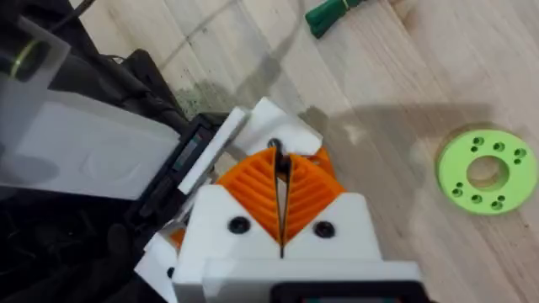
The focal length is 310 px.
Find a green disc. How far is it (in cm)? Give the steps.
Pixel: (497, 197)
Edge pixels: (487, 130), (487, 214)
Size in the image = 214 - 130 = 84 px
Physical size ~ 8.7 cm
Distance = focal length * physical size / size in the image = 310 * 8.7 / 84 = 32.1 cm
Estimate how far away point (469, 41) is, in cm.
32.2
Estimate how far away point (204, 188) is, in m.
0.16
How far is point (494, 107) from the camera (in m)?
0.32
